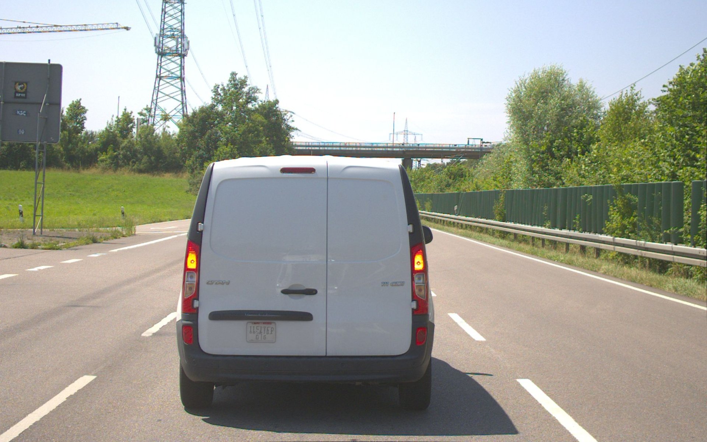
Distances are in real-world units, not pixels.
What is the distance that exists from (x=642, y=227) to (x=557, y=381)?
17838 millimetres

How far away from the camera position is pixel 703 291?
2054cm

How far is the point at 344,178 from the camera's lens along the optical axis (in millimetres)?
8291

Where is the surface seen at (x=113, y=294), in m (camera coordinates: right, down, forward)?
(-3.51, 1.15, 18.68)

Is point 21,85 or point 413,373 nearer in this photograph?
point 413,373

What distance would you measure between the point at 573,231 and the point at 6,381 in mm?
25840

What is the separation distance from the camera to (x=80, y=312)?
16.0 metres

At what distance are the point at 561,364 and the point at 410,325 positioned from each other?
379 cm

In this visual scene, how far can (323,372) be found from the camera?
26.7ft

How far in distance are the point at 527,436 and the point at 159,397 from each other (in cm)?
295

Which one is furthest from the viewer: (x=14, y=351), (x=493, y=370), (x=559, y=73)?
(x=559, y=73)

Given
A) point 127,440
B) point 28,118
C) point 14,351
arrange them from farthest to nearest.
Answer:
point 28,118
point 14,351
point 127,440

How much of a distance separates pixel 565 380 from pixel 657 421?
1987 mm

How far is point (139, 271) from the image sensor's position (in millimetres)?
24708

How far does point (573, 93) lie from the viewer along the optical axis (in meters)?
54.7

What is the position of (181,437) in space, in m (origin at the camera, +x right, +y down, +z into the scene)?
(-1.09, 1.41, 8.11)

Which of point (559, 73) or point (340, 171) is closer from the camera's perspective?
point (340, 171)

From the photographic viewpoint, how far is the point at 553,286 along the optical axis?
72.8ft

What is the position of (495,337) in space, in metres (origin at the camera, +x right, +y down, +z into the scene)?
(1.57, 1.31, 13.75)

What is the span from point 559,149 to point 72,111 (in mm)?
22117

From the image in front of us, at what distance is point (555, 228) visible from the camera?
37348 millimetres

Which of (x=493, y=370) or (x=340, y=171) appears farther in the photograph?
(x=493, y=370)

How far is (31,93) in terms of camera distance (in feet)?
132
